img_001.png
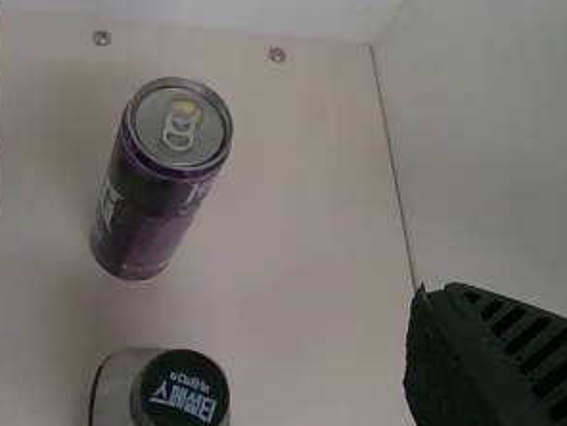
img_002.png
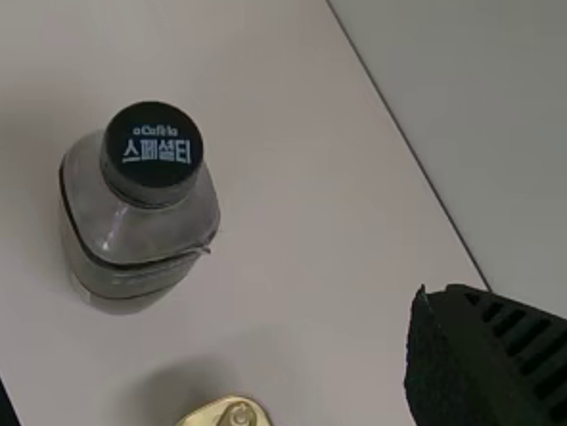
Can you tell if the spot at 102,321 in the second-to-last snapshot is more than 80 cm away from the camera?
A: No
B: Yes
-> A
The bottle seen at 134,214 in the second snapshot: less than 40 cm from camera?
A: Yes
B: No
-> A
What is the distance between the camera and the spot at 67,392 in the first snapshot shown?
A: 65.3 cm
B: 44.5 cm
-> B
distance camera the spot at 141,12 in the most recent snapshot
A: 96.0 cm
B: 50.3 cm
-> B
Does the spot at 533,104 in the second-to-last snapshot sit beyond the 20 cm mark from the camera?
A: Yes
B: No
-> A
